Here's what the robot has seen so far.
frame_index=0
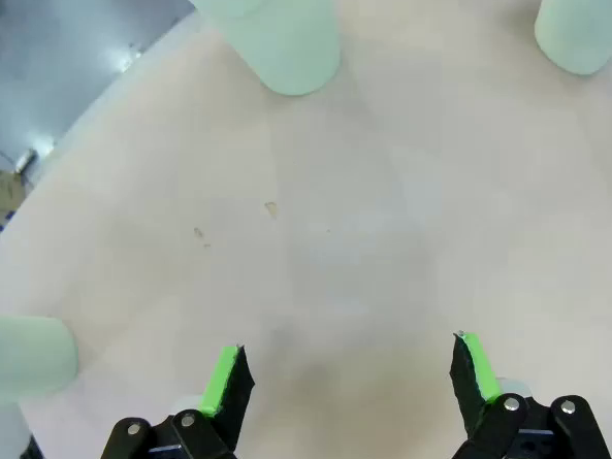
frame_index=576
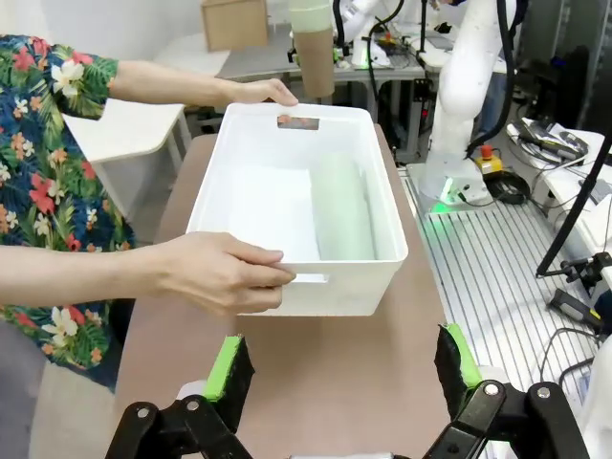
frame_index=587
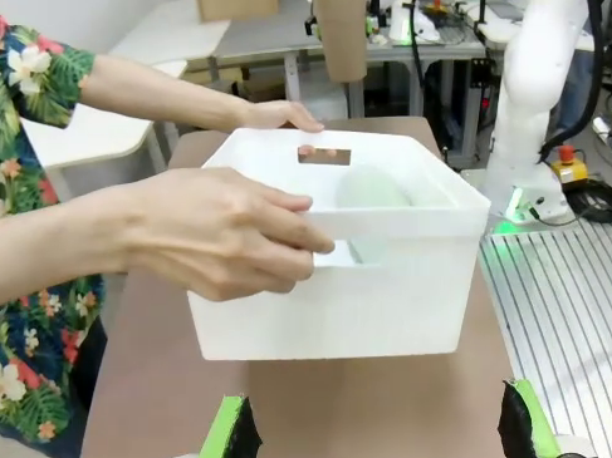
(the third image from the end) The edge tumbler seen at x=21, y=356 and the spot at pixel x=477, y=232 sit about 0.346 m from each other.
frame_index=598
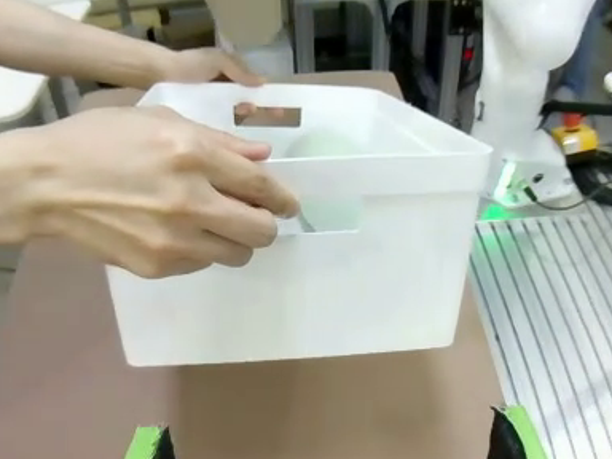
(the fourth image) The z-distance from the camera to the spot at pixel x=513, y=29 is 0.784 m.
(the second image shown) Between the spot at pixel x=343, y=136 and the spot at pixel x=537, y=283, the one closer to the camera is the spot at pixel x=343, y=136.
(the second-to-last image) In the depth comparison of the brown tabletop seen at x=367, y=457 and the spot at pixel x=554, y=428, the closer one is the brown tabletop seen at x=367, y=457.
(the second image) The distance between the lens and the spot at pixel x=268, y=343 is 0.572 m.
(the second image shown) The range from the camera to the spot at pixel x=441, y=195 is 0.959 m.
